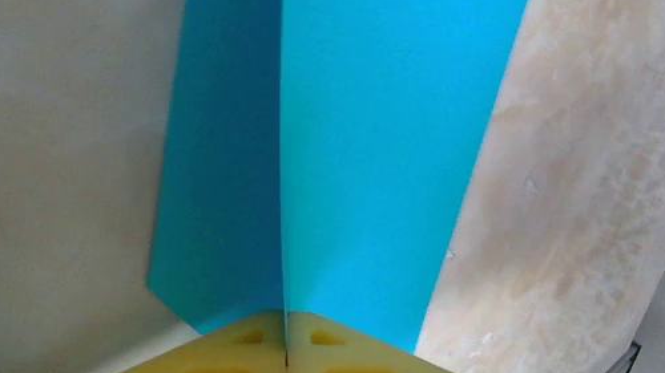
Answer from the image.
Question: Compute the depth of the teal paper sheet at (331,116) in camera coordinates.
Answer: 0.102 metres or so.

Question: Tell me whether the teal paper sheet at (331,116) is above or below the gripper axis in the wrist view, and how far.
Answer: A correction of 0.033 metres up.

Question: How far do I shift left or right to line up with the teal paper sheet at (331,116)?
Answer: 0.009 metres to the right, roughly.

